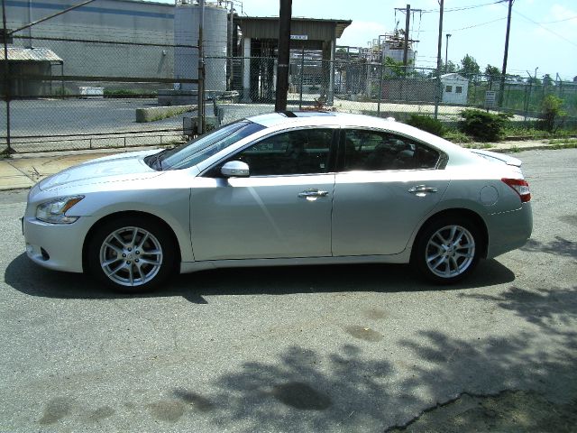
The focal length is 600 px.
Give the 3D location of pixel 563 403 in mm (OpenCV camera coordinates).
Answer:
(1712, 1163, 3732)

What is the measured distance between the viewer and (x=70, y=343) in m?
4.28

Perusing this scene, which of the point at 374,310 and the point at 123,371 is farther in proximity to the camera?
the point at 374,310

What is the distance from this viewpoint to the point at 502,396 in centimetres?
378

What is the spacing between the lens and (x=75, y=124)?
20.9m

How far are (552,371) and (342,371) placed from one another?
1.47m

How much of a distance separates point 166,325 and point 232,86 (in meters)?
29.6

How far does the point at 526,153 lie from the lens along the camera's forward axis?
56.3 ft

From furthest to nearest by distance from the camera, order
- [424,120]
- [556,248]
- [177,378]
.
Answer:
[424,120] > [556,248] > [177,378]

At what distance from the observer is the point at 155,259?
5.21 meters

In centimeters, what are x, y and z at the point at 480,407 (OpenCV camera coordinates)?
(117, 116, 365)

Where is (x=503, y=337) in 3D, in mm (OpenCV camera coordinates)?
(1670, 942, 4664)

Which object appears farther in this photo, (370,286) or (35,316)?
(370,286)

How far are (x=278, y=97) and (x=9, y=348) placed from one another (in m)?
7.81

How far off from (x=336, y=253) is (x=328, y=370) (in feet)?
5.39

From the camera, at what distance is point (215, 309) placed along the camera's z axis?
4988 millimetres

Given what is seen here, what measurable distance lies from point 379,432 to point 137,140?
44.1ft

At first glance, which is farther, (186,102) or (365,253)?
(186,102)

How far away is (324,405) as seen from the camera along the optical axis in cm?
359

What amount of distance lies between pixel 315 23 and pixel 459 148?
34.4 m

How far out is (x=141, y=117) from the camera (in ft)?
75.1

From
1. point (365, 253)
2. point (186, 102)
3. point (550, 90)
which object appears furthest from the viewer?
point (186, 102)

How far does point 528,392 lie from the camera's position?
12.6ft
